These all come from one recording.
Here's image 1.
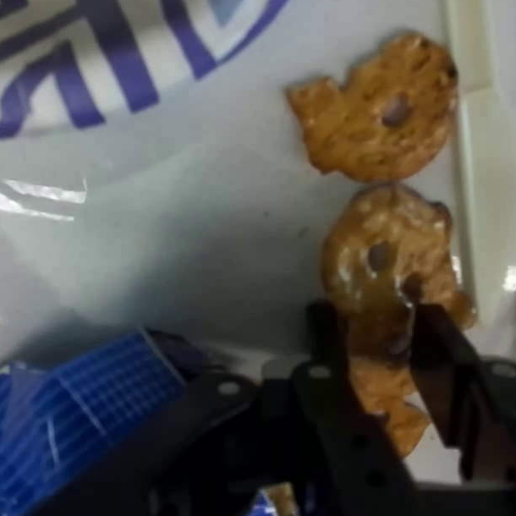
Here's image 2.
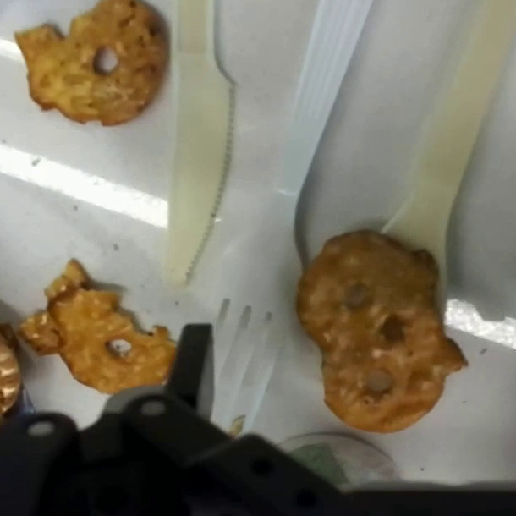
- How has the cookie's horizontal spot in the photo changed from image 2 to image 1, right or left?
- right
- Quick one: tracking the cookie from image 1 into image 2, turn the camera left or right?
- left
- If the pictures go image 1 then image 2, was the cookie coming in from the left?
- no
